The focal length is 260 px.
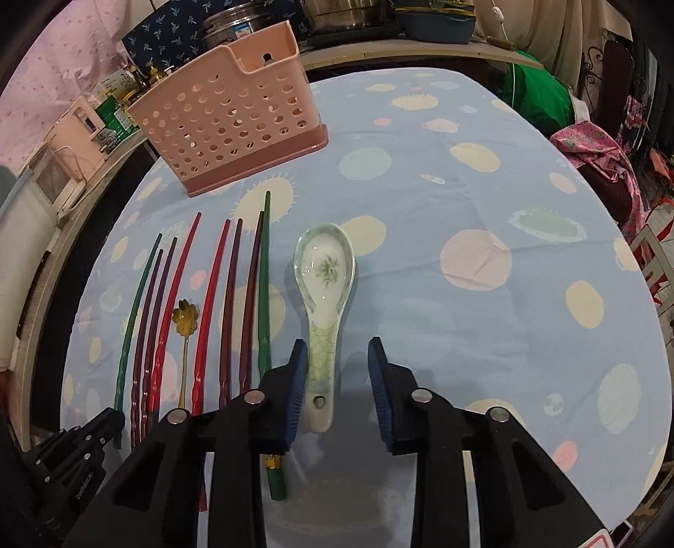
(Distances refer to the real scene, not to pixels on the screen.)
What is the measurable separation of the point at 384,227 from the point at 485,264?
0.072 m

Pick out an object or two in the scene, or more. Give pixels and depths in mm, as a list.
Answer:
- pink holder (231,125): 205 mm
- patterned tablecloth (462,189): 176 mm
- white ceramic spoon (327,269): 158 mm

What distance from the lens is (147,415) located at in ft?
0.469

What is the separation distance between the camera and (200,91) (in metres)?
0.165

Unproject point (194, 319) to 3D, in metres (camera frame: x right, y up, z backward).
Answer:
(-0.108, -0.027, -0.174)

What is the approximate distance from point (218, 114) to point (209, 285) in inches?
6.41

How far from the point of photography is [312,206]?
7.99 inches

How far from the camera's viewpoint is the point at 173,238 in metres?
0.236

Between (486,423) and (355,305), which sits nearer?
(486,423)

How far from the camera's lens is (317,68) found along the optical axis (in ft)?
1.439

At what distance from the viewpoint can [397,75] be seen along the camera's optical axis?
0.347 metres

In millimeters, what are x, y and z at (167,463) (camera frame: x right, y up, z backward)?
(-44, -46, -44)

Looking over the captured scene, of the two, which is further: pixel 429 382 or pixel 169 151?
pixel 169 151

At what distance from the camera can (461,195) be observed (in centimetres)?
17.3

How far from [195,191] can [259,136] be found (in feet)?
0.366

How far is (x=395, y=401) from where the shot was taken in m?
0.077

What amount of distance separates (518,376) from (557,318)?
0.149 ft

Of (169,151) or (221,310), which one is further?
(169,151)
